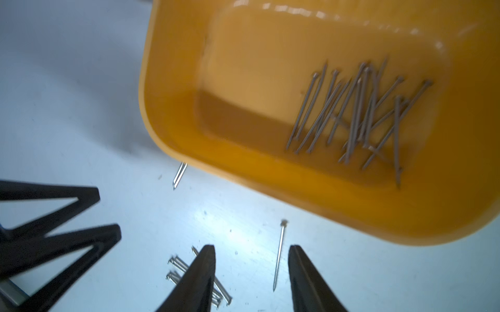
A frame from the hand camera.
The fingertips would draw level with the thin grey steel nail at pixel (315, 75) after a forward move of 11.9 centimeters.
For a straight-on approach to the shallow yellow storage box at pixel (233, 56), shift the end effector 1.9 centimeters left and 9.1 centimeters up.
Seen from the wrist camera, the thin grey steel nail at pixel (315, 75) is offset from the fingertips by 6.0 centimeters right.
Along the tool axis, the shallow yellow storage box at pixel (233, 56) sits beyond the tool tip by 14.5 centimeters.
